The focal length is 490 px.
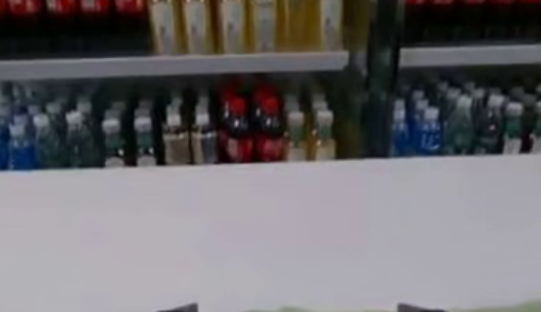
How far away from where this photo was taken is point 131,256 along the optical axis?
1.122 ft

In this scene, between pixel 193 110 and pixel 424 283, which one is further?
pixel 193 110

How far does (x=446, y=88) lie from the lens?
1.350 metres

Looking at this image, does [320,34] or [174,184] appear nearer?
[174,184]

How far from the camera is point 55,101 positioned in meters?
1.256

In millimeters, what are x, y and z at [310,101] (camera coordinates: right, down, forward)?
(107, -143, 1330)

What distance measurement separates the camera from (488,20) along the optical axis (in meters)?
1.198

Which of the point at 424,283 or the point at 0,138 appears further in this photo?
the point at 0,138

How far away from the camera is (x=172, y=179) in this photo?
1.429ft

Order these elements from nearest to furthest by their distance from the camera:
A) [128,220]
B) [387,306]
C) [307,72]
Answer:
[387,306] < [128,220] < [307,72]

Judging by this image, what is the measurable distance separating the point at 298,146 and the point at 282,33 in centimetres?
27.6

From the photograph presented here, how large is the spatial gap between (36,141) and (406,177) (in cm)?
100.2

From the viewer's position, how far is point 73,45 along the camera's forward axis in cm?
111.9

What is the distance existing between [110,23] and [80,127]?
0.827 feet

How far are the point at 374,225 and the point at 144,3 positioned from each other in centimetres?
89.8

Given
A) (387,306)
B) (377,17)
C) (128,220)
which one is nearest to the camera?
(387,306)

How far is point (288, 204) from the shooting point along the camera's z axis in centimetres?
39.8

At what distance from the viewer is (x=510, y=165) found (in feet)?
1.514

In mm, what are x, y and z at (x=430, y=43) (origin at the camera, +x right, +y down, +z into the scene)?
(382, -265, 1190)

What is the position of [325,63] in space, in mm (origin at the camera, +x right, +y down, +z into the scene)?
(126, -211, 1148)

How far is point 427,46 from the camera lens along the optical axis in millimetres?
1173

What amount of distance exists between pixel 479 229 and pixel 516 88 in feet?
3.863
